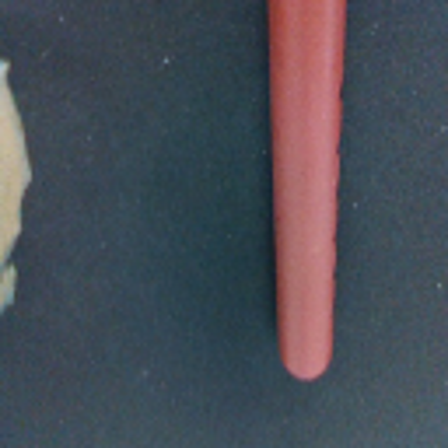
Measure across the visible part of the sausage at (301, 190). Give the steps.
Actual span: about 1.8 cm
Edges: (274, 190), (337, 190)
Apparent span = 337 - 274 = 63 px
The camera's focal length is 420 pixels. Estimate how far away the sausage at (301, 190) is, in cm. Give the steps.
Distance = focal length * actual span / apparent span = 420 * 1.8 / 63 = 12.0 cm
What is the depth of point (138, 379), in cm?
16.6
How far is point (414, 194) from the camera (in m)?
0.136
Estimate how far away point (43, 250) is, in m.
0.143
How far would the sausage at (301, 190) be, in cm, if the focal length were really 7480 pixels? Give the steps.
Distance = focal length * actual span / apparent span = 7480 * 1.8 / 63 = 213.7 cm
